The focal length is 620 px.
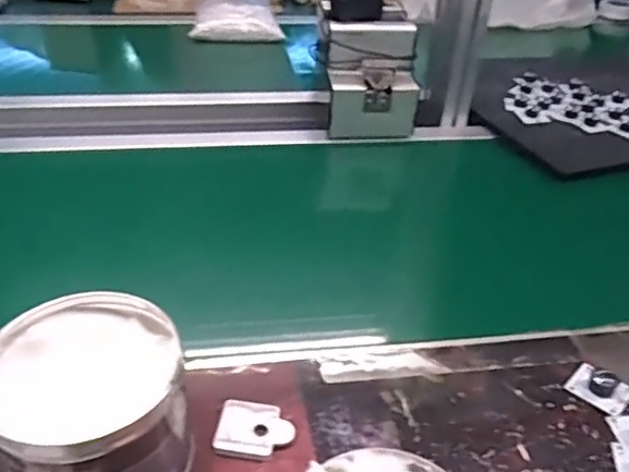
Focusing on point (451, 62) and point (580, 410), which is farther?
point (451, 62)

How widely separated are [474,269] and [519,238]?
0.120 meters

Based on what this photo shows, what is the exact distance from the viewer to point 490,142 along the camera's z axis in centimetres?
96.9

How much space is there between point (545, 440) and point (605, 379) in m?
0.082

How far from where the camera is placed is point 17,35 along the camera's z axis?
1.487 meters

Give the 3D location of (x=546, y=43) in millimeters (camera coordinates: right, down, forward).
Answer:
(541, -451, 1470)

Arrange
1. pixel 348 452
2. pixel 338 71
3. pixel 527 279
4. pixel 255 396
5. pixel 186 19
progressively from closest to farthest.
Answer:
pixel 348 452, pixel 255 396, pixel 338 71, pixel 527 279, pixel 186 19

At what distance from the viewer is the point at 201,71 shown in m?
1.284

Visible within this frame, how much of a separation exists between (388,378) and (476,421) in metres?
0.076

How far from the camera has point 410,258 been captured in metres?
1.229

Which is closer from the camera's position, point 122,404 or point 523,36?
point 122,404

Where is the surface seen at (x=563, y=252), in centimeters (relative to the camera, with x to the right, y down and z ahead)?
(44.5, 2.9, 113.4)

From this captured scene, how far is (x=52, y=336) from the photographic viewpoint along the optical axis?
0.433m

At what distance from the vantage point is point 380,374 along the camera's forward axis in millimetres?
530

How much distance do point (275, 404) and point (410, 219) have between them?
73.9 cm

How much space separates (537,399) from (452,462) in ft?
0.351

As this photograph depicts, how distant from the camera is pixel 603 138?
3.069 feet

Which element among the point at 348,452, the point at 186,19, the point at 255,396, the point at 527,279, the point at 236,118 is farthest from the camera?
the point at 186,19

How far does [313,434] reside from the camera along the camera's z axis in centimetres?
48.0

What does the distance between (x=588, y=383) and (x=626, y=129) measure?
54.4 centimetres

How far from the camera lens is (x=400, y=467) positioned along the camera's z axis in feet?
1.470

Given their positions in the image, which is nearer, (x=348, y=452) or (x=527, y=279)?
(x=348, y=452)

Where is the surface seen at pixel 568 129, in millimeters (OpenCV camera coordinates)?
(376, -158, 935)
